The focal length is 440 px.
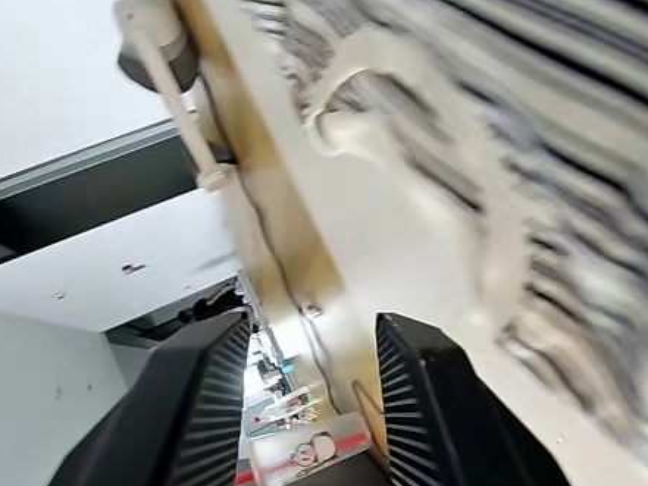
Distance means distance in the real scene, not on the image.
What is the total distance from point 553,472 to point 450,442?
0.046ft

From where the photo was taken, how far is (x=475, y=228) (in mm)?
179

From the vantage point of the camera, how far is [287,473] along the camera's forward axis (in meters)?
0.517

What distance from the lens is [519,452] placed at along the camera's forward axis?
0.057m

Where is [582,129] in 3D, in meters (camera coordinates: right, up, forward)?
(0.067, 0.029, 0.120)

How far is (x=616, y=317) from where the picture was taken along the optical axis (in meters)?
0.128

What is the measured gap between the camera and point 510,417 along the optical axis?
2.37 inches

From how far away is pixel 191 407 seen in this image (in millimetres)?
61

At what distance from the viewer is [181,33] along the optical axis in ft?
2.217

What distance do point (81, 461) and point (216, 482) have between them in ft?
0.068

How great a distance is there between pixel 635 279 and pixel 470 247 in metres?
0.071

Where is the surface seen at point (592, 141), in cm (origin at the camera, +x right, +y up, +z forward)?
(6.9, 2.5, 11.8)

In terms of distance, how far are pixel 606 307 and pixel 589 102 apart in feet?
0.192

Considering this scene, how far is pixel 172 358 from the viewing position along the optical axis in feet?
0.225

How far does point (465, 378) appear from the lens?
0.216 feet

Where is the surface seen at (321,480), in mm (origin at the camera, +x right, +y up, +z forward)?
(-4, -289, 507)
